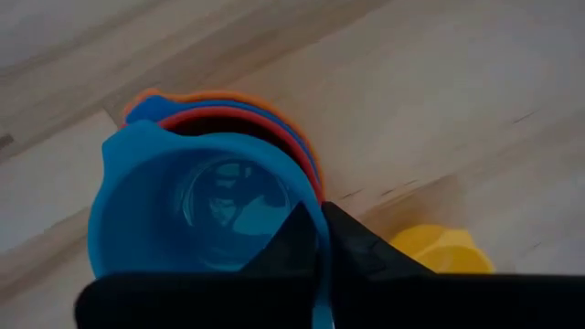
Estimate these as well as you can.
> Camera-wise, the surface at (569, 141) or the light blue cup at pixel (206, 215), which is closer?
light blue cup at pixel (206, 215)
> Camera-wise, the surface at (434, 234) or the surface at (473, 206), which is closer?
surface at (434, 234)
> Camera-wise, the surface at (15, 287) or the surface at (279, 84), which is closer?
surface at (279, 84)
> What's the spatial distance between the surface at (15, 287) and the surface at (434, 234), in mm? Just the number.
264
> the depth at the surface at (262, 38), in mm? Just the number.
152
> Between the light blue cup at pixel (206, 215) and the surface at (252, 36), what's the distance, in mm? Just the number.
93
